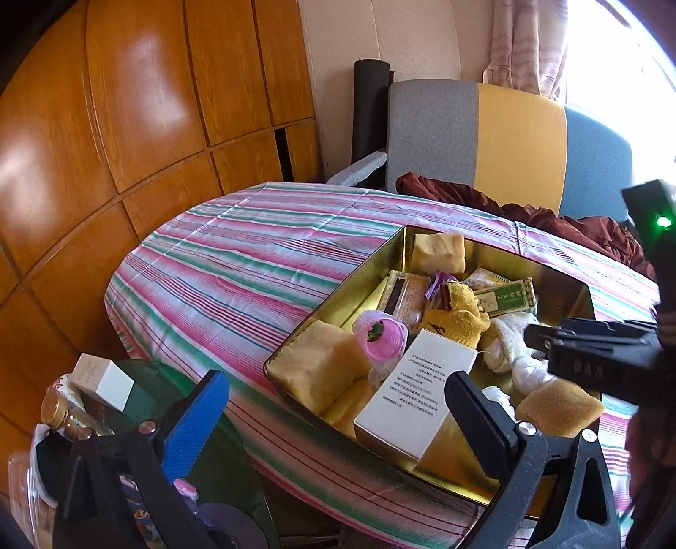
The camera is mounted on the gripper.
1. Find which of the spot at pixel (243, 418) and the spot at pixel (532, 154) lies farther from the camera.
the spot at pixel (532, 154)
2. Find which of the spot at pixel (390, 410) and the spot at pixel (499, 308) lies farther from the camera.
the spot at pixel (499, 308)
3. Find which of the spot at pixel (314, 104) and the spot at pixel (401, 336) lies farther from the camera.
the spot at pixel (314, 104)
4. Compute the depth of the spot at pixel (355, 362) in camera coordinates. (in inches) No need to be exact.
approx. 9 inches
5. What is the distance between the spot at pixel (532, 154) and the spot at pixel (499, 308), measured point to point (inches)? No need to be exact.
approx. 35 inches
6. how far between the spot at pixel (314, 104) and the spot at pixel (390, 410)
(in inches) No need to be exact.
approx. 62 inches
